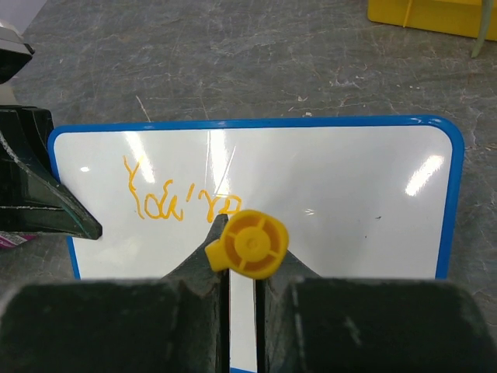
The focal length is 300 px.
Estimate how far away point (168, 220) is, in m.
0.238
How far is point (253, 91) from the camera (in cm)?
39.5
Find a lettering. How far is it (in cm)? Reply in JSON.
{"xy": [154, 205], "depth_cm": 23.9}
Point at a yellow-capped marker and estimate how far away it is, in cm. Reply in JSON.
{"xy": [251, 248], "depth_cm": 7.7}
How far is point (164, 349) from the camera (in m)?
0.034
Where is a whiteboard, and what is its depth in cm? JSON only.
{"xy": [361, 189], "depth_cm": 19.0}
